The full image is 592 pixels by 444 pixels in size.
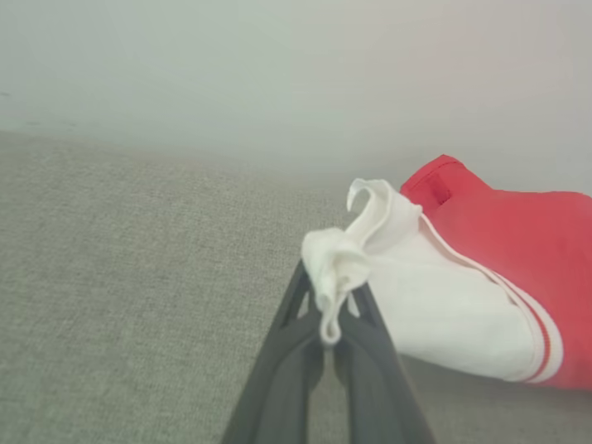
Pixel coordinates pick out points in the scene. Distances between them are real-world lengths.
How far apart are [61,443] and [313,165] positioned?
35.1 cm

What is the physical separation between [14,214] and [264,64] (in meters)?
0.249

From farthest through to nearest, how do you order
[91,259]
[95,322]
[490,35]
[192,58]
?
[192,58], [490,35], [91,259], [95,322]

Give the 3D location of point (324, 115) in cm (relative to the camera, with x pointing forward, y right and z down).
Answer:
(41.4, 2.9, -10.8)

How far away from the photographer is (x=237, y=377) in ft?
0.566

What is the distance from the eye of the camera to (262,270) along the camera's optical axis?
22.8 cm

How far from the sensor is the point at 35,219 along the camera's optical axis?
232 mm

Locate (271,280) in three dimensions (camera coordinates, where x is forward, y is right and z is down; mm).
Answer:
(222, -14, 32)

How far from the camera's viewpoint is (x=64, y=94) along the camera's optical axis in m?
0.441

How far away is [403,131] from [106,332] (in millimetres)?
333

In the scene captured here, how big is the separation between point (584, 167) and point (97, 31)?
20.17 inches

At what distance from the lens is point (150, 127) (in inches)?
17.72

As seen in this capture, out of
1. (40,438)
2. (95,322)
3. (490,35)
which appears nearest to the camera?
(40,438)

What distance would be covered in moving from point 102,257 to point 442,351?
17.2 centimetres

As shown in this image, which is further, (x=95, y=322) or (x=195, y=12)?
(x=195, y=12)

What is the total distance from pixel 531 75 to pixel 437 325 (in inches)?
13.22

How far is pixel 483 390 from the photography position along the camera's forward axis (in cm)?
18.4

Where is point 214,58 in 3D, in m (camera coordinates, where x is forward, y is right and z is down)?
(0.396, -0.077, -0.155)

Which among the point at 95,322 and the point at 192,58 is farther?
the point at 192,58

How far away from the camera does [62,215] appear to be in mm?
239

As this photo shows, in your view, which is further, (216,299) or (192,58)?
(192,58)

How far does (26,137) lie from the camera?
0.990ft

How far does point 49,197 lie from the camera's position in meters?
0.249
